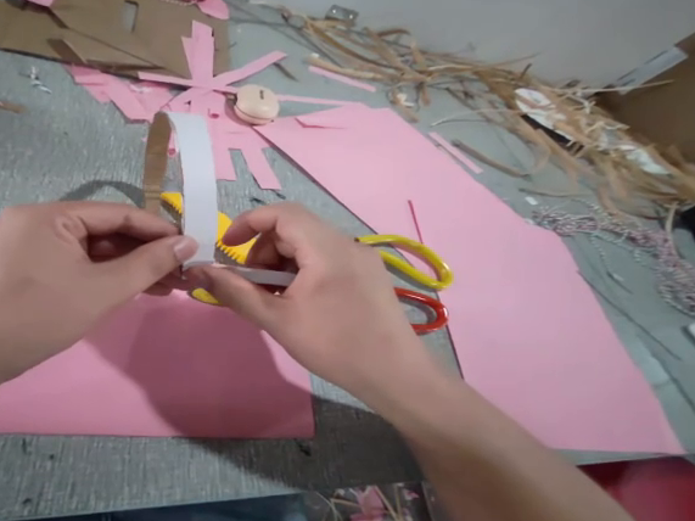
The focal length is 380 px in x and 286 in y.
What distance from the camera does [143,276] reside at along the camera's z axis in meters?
0.145

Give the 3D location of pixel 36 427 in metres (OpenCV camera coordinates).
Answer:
(-0.162, 0.121, 0.171)

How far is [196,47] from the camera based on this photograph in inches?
16.84

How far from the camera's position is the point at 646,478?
1023 millimetres

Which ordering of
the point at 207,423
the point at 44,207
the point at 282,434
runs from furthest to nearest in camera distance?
the point at 282,434
the point at 207,423
the point at 44,207

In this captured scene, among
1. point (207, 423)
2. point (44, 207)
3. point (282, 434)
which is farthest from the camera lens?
point (282, 434)

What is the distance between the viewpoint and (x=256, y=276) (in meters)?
0.199

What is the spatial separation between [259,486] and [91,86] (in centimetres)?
45.5

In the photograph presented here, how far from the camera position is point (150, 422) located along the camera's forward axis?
0.204m

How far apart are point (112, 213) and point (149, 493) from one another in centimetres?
19.7

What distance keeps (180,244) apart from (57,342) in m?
0.075

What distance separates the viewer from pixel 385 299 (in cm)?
18.8

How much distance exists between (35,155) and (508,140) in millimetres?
676

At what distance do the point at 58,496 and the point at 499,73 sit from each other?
102.7cm

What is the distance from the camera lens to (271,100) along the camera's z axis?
404mm

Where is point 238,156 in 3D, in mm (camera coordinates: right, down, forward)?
(-105, -137, 365)

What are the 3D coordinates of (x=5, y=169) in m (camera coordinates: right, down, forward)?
(-0.252, -0.092, 0.226)

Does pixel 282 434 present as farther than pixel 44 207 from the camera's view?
Yes

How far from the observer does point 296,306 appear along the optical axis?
180 mm

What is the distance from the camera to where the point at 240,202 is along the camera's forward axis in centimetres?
33.3

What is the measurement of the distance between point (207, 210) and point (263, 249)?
4.6 centimetres
